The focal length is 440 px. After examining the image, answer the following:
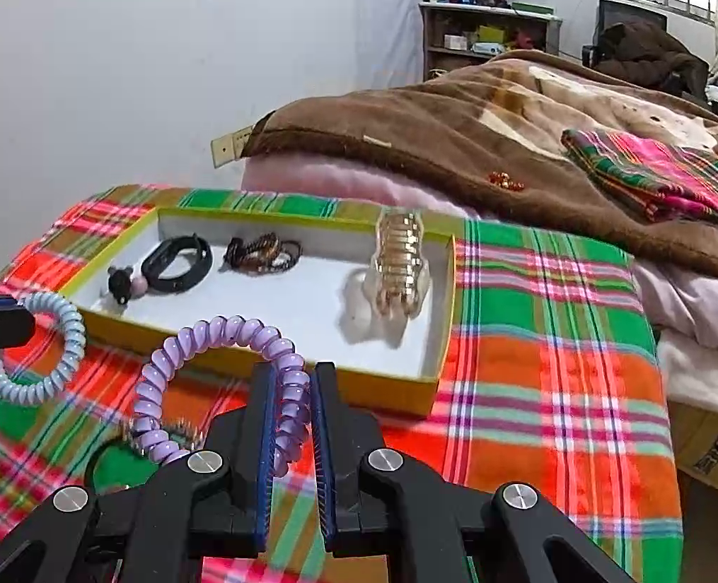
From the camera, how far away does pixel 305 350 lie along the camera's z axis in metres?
0.28

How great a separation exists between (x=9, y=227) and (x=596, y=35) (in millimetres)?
2767

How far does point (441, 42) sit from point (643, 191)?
203.2 centimetres

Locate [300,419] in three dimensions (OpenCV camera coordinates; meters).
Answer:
(-0.015, 0.036, 0.117)

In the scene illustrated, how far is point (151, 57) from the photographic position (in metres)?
0.93

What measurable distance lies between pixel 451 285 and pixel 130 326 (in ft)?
0.71

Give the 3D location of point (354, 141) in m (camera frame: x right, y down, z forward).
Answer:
(-0.002, -0.196, 0.551)

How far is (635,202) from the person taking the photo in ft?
1.74

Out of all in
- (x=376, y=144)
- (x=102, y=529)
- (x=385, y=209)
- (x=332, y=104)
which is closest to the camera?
(x=102, y=529)

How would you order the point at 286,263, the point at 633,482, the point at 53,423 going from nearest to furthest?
the point at 633,482
the point at 53,423
the point at 286,263

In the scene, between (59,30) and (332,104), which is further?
(59,30)

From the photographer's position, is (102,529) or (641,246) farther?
(641,246)

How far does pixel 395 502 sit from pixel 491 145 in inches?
25.71

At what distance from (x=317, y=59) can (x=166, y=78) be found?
0.69 metres

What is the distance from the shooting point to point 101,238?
39.5 centimetres

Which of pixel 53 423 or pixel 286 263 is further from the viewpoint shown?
pixel 286 263

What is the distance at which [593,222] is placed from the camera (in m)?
0.47

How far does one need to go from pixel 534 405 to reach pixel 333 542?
0.690 ft

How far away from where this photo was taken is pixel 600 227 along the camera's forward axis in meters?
0.46

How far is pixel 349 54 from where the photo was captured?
1632 mm

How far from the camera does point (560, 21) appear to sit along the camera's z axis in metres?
1.94

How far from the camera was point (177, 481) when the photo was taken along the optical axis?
7.0 cm

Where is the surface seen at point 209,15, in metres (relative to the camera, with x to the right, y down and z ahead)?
(-0.404, -0.799, 1.019)
